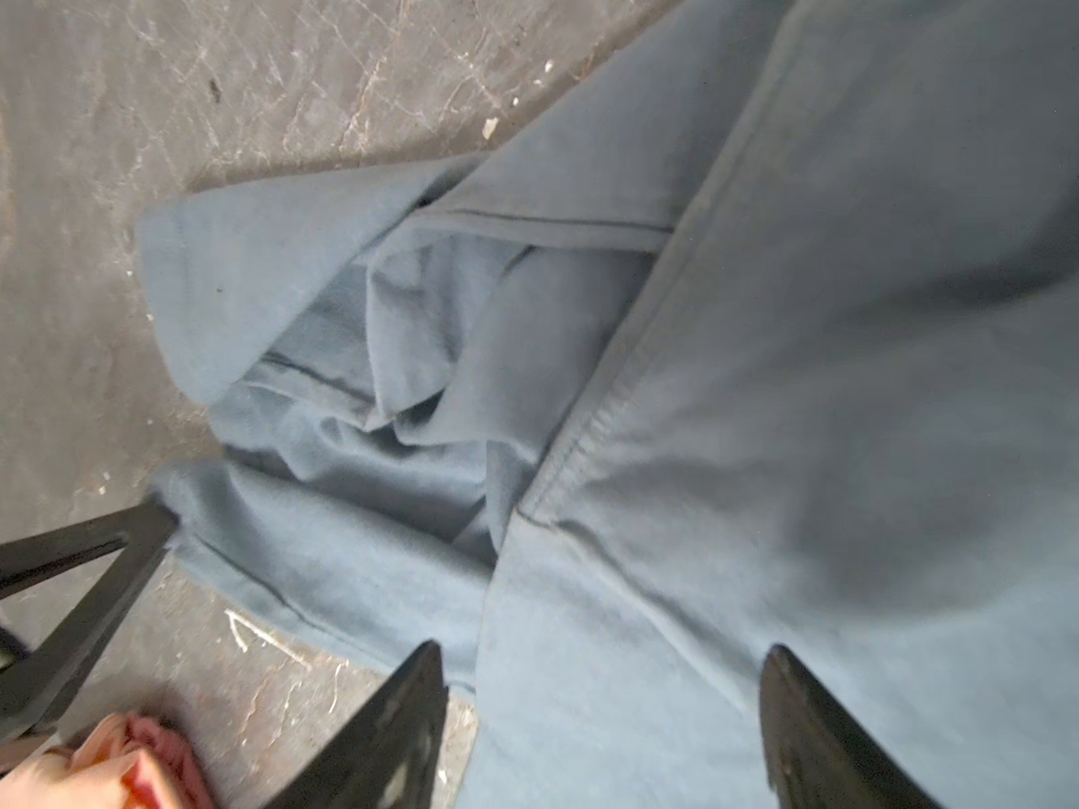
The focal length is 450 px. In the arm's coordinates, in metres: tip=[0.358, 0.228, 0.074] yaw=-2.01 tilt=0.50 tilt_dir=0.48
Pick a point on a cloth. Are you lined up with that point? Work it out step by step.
Cloth: at (135, 768)
Spot straight below the gripper: (670, 543)
Offset right in the picture ≈ -0.322 m
Offset up in the picture ≈ -0.188 m
Picture right, in the arm's axes = (cos(yaw), sin(yaw)) = (cos(-2.01), sin(-2.01)) = (-0.425, -0.905)
Picture up, in the arm's axes = (-sin(yaw), cos(yaw)) = (0.905, -0.425)
Move = offset right × picture right + offset up × picture up = -0.322 × (-0.425, -0.905) + (-0.188) × (0.905, -0.425) = (-0.033, 0.371) m
Goal = tip + move = (0.358, 0.228) + (-0.033, 0.371) = (0.325, 0.599) m
Length of the move = √((-0.033)² + 0.371²) = 0.372 m
Lined up (within 0.02 m)? 0.372 ≥ 0.02, so no
